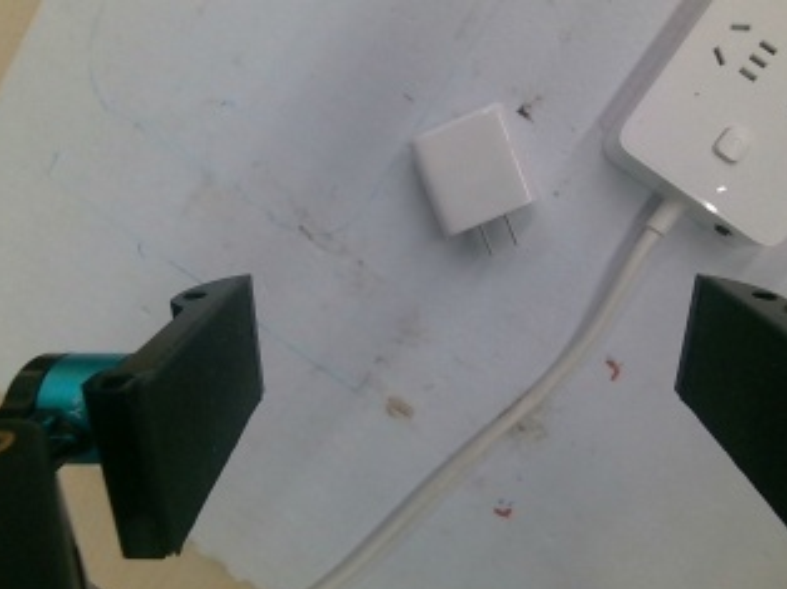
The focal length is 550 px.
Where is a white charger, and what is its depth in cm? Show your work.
Pixel: (469, 169)
Edge pixels: (431, 200), (521, 168)
Apparent size = sqrt((521 - 431)^2 + (200 - 168)^2) = 96 px
True size ≈ 4.3 cm
Distance = focal length * true size / apparent size = 550 * 4.3 / 96 = 24.6 cm
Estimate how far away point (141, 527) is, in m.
0.073
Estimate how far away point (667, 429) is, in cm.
27.7
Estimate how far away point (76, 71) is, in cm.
29.0
